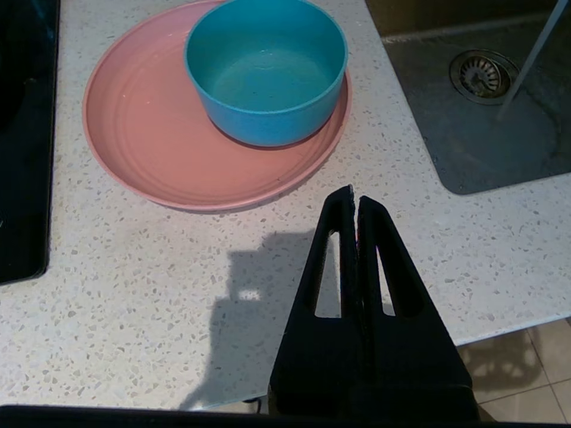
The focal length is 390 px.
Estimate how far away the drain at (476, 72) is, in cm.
63.5
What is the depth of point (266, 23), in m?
0.30
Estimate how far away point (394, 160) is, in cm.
29.7
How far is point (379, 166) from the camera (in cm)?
29.5
